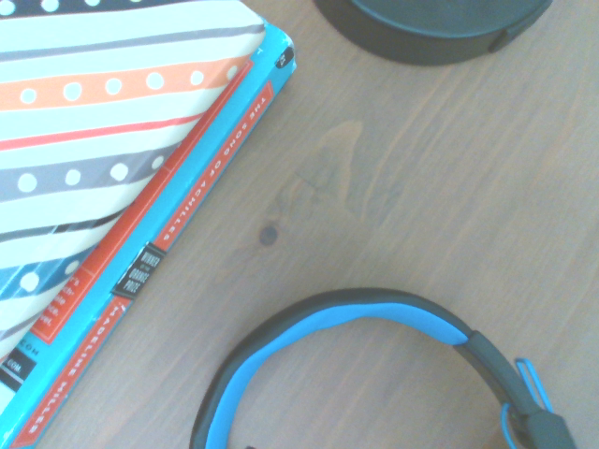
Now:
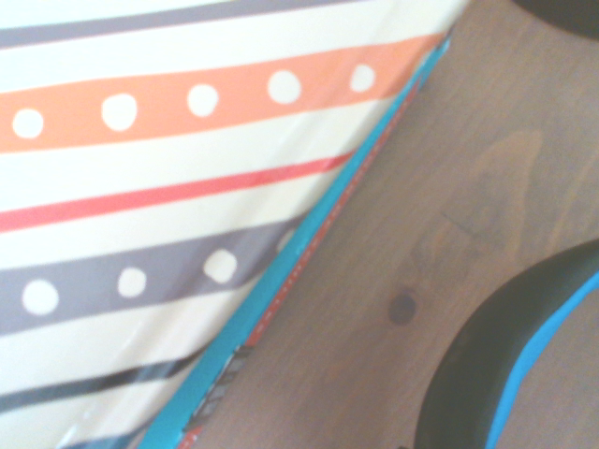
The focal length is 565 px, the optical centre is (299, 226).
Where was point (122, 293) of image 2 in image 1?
[67, 182]
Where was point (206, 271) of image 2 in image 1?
[111, 174]
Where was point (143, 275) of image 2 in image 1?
[79, 174]
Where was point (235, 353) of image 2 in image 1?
[145, 246]
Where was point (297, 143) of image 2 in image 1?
[161, 109]
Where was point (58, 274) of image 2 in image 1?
[37, 171]
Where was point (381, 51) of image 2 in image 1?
[206, 64]
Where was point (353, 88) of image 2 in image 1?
[192, 82]
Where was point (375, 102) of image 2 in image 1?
[204, 89]
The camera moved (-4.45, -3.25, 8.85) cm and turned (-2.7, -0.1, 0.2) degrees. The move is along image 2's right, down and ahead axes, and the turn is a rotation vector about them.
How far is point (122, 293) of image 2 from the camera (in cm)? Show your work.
In image 1: (67, 182)
Lens distortion: small
Corrected for the turn = (67, 182) rotated by (2.7, 0.1, -0.2) degrees = (67, 156)
Parallax in y = 156 - 293 = -137 px
Pixels from centre = 156 - 226 = -70 px
Depth = (focal length · move down - pixels from centre · move ahead) / parallax = (565 · (-3.25) - (-70) · 8.85) / (-137) = (-1836.25 - (-619.5)) / (-137) = -1216.75 / (-137) = 8.9 cm
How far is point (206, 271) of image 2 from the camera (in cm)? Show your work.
In image 1: (111, 174)
Lens distortion: small
Corrected for the turn = (111, 174) rotated by (2.7, 0.1, -0.2) degrees = (111, 148)
Parallax in y = 148 - 271 = -123 px
Pixels from centre = 148 - 226 = -78 px
Depth = (focal length · move down - pixels from centre · move ahead) / parallax = (565 · (-3.25) - (-78) · 8.85) / (-123) = (-1836.25 - (-690.3)) / (-123) = -1145.95 / (-123) = 9.3 cm
